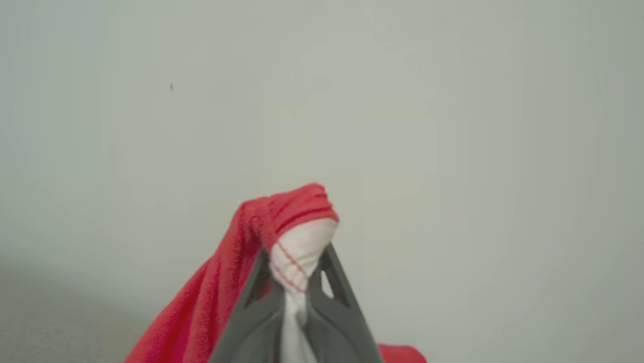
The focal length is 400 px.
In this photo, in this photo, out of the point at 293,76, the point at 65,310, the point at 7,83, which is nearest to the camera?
the point at 65,310

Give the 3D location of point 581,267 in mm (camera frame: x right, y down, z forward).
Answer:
(289, 95, 441)

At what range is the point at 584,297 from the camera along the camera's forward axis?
1.454ft

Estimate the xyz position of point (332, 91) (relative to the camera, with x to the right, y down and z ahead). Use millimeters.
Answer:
(12, -103, 487)

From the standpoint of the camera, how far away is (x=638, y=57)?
414mm

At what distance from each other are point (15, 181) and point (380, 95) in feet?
1.89

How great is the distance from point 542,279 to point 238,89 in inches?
16.72

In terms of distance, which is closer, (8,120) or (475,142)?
(475,142)

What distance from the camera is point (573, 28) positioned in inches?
16.73

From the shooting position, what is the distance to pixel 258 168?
0.52 metres

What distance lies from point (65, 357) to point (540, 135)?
51.6 centimetres

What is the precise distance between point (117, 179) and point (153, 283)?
16.1 cm

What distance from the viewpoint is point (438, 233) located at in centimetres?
47.5

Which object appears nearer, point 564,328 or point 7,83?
point 564,328

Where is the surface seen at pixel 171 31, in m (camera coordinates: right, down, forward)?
(-0.189, -0.186, 0.527)

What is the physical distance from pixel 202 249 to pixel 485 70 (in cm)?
41.5

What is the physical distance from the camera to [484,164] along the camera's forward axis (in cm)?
45.6

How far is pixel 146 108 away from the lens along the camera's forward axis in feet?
1.79

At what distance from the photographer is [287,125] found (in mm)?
504

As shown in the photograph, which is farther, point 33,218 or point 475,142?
point 33,218

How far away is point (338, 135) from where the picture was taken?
0.49m

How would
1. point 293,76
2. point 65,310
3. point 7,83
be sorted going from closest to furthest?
point 65,310, point 293,76, point 7,83

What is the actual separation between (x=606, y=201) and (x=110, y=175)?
0.62 meters
